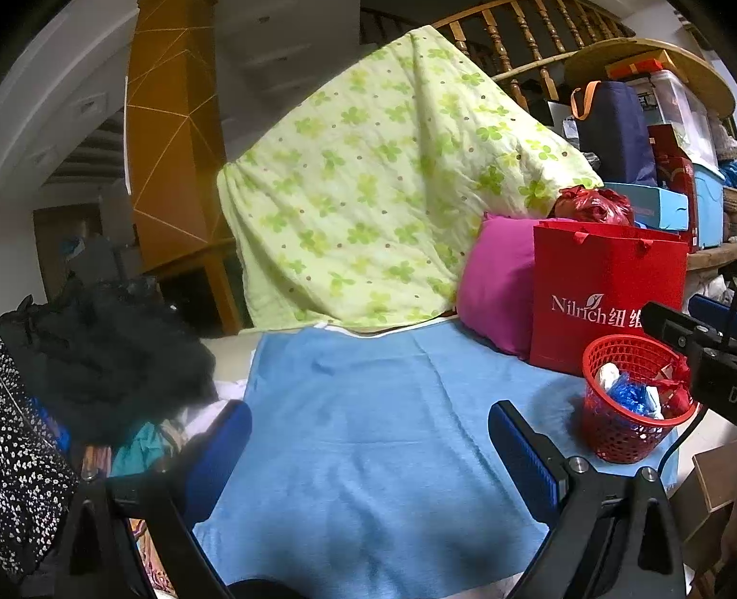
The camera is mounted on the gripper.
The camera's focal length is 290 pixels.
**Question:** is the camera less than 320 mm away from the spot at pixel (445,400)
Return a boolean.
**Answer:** false

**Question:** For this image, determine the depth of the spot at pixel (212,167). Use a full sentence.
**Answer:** The distance between the lens and the spot at pixel (212,167) is 1092 mm.

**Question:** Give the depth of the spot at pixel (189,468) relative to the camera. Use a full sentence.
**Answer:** Judging by eye, the spot at pixel (189,468) is 61 mm from the camera.

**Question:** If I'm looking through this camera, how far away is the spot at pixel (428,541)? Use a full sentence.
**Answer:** The estimated depth of the spot at pixel (428,541) from the camera is 281 mm.

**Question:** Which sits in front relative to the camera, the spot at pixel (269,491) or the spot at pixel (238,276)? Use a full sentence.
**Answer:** Looking at the spot at pixel (269,491) and the spot at pixel (238,276), the camera sits closer to the spot at pixel (269,491).

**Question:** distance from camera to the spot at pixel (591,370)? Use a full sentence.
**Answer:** Relative to the camera, the spot at pixel (591,370) sits at a depth of 398 mm.

